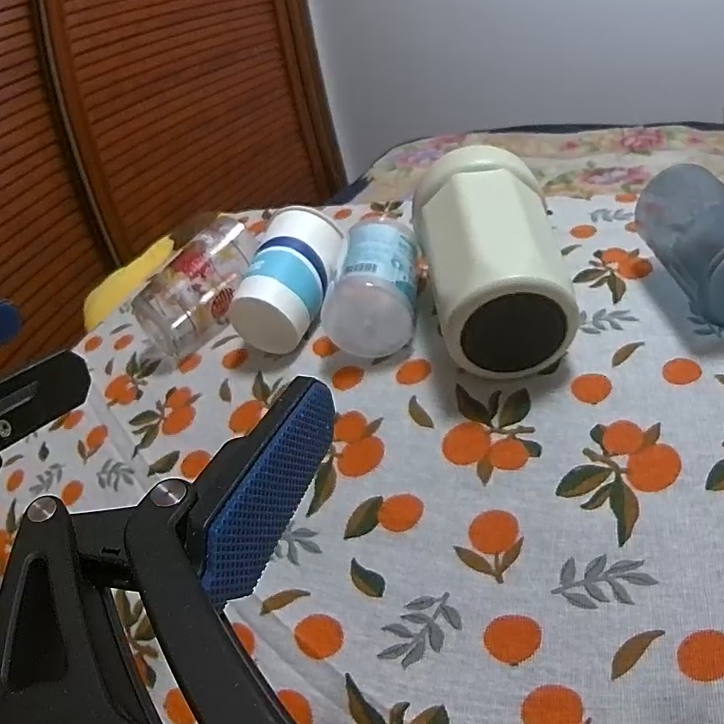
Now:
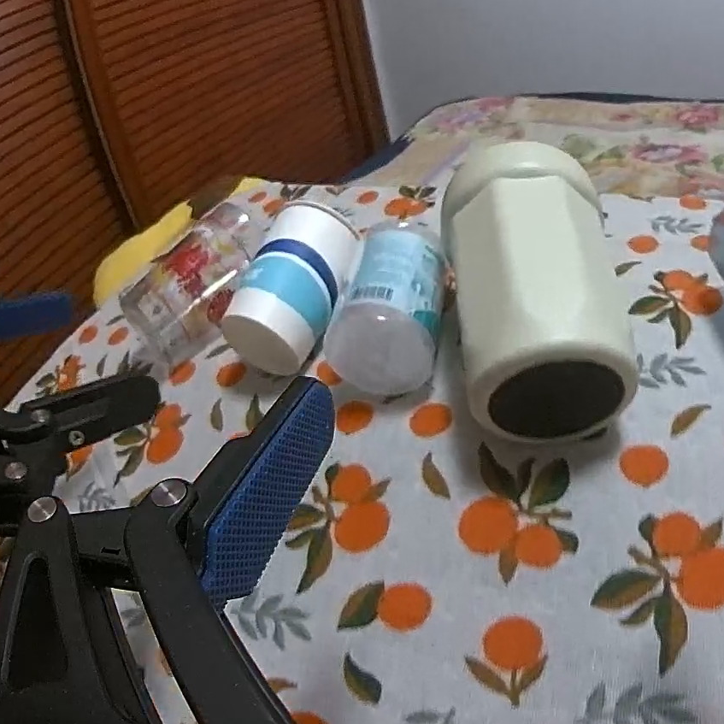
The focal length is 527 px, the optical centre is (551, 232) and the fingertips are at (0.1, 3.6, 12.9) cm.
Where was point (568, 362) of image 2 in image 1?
[520, 293]
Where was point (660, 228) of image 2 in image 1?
[598, 218]
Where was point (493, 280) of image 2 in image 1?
[458, 245]
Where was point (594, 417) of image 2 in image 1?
[547, 351]
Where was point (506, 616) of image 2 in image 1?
[486, 511]
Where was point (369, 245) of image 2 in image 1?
[353, 238]
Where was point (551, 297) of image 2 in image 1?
[505, 251]
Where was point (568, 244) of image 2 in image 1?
[516, 216]
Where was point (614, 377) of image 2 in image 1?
[558, 310]
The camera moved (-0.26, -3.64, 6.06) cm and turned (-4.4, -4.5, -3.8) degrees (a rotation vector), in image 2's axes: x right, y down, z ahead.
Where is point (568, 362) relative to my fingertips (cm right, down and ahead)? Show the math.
Same point in image 1: (520, 293)
Lens distortion: small
With the camera's turn undone = (520, 293) rotated by (4.4, 4.5, 3.8) degrees = (559, 251)
Parallax in y = 251 - 362 = -111 px
Pixels from centre = 251 - 232 = 19 px
Depth = (focal length × move down - pixels from centre × move ahead) / parallax = (527 × (-3.64) - 19 × 6.06) / (-111) = (-1918.28 - 115.14) / (-111) = -2033.42 / (-111) = 18.3 cm
Right of the camera = (x - centre x) × depth / focal length = (568 - 551) × 18.3 / 527 = 0.6 cm
Down from the camera = (y - centre y) × depth / focal length = (362 - 232) × 18.3 / 527 = 4.5 cm
From the fingertips = (right, down, depth) - fingertips = (0.6, 4.5, 18.3) - (0.1, 3.6, 12.9) = (0.5, 0.9, 5.4) cm
Would the fingertips close on that exact spot? no
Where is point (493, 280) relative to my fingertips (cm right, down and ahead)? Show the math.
Same point in image 1: (458, 245)
Lens distortion: small
With the camera's turn undone = (458, 245) rotated by (4.4, 4.5, 3.8) degrees = (501, 200)
Parallax in y = 200 - 280 = -80 px
Pixels from centre = 200 - 232 = -32 px
Depth = (focal length × move down - pixels from centre × move ahead) / parallax = (527 × (-3.64) - (-32) × 6.06) / (-80) = (-1918.28 - (-193.92)) / (-80) = -1724.36 / (-80) = 21.6 cm
Right of the camera = (x - centre x) × depth / focal length = (493 - 551) × 21.6 / 527 = -2.4 cm
Down from the camera = (y - centre y) × depth / focal length = (280 - 232) × 21.6 / 527 = 2.0 cm
From the fingertips = (right, down, depth) - fingertips = (-2.4, 2.0, 21.6) - (0.1, 3.6, 12.9) = (-2.5, -1.6, 8.7) cm
Would the fingertips close on that exact spot? no
